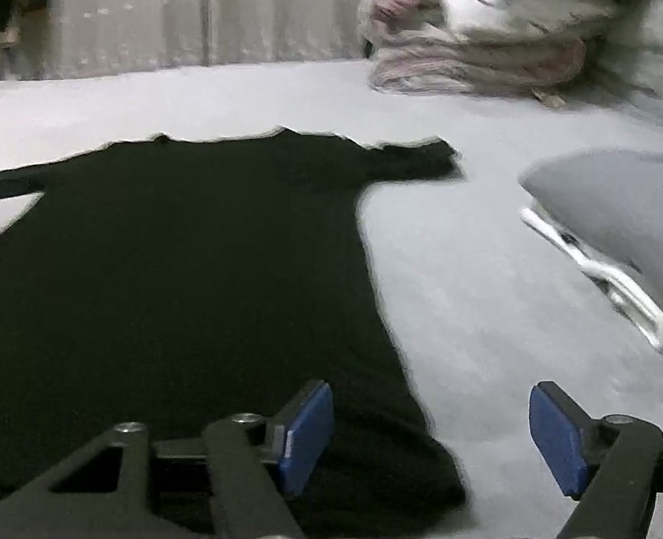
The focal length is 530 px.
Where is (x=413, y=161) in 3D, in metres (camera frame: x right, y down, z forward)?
(0.087, -0.116, 0.562)

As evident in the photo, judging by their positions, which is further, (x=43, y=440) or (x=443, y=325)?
(x=443, y=325)

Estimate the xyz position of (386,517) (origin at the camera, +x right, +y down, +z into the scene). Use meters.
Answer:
(0.018, 0.097, 0.192)

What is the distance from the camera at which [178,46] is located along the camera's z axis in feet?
8.26

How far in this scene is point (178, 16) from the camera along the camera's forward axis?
8.031 ft

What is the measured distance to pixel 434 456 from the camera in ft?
0.70

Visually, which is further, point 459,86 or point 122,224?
point 459,86

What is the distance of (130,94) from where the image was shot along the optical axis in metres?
1.19

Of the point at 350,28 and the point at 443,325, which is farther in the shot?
the point at 350,28

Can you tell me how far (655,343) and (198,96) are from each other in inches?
41.94

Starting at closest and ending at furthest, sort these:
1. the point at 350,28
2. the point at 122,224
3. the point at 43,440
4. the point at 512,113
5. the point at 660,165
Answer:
the point at 43,440 < the point at 660,165 < the point at 122,224 < the point at 512,113 < the point at 350,28

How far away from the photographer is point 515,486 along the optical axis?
7.93 inches

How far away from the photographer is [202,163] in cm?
60.4

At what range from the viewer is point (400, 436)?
227mm

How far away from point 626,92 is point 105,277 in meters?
0.95

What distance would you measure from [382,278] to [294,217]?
0.13 m

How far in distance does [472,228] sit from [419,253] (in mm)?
67

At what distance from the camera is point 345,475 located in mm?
207

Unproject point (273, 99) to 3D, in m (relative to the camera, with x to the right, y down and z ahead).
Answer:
(-0.123, -0.334, 1.020)

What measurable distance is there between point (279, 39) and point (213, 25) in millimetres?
358

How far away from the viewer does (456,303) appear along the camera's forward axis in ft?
1.10

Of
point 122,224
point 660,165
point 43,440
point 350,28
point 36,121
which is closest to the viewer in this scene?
point 43,440

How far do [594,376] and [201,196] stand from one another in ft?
1.30
